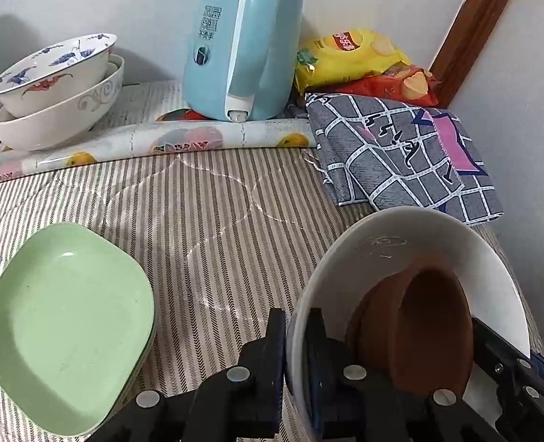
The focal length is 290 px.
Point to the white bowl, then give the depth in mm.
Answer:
(431, 240), 124 mm

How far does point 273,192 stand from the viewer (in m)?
0.299

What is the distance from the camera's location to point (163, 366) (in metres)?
0.182

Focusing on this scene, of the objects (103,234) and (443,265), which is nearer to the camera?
(443,265)

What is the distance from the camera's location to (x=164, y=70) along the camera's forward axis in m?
0.400

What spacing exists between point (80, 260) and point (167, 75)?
1.112 feet

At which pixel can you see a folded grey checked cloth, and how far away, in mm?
(398,150), 317 mm

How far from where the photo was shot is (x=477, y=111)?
0.448 meters

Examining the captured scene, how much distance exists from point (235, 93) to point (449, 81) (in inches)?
18.88

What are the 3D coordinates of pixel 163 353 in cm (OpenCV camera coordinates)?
(-8.2, 9.5, 18.8)

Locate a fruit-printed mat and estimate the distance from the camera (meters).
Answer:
(133, 145), 0.278 meters

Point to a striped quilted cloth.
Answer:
(213, 216)

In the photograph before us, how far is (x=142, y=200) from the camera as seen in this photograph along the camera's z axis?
26.4cm

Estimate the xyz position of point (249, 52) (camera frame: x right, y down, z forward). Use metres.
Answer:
(-0.022, -0.149, 0.227)

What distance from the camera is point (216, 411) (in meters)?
0.059

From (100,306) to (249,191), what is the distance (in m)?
0.179

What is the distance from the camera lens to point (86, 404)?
0.140 m

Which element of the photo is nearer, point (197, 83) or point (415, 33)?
point (197, 83)

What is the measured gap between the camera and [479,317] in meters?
0.119

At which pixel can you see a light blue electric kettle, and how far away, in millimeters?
[246, 46], 222 millimeters

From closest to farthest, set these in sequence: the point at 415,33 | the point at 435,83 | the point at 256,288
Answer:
the point at 256,288 < the point at 435,83 < the point at 415,33

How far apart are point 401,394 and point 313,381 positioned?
0.026 m
